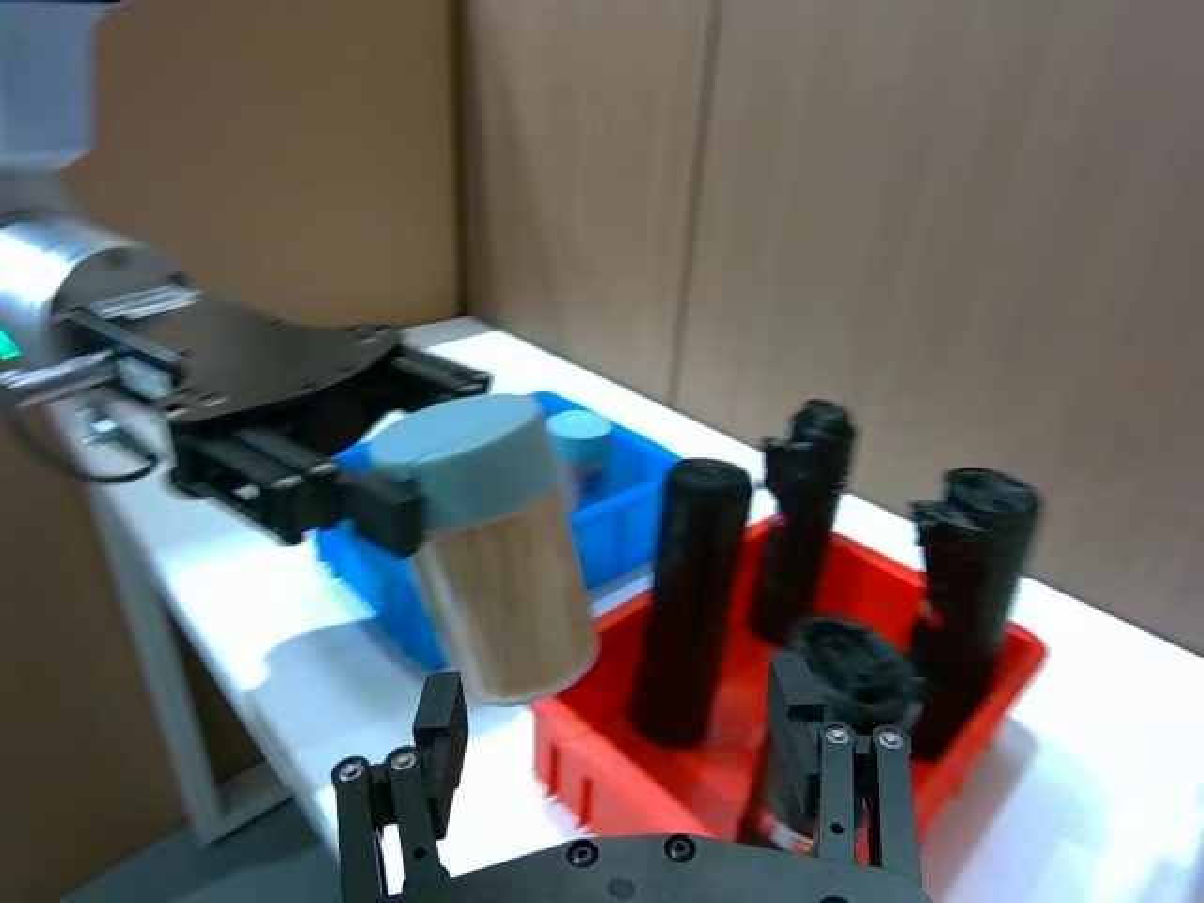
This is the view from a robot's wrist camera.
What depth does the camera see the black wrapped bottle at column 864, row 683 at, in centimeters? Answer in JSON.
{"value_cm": 23.6}

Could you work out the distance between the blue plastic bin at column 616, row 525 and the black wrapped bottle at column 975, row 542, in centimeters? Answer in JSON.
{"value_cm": 23.2}

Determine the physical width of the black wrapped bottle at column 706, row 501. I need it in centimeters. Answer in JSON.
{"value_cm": 3.8}

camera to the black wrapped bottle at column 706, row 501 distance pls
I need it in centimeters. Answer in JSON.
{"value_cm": 33.7}

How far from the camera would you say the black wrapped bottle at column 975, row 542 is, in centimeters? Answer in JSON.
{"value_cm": 34.6}

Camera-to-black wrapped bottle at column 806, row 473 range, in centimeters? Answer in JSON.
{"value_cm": 42.2}

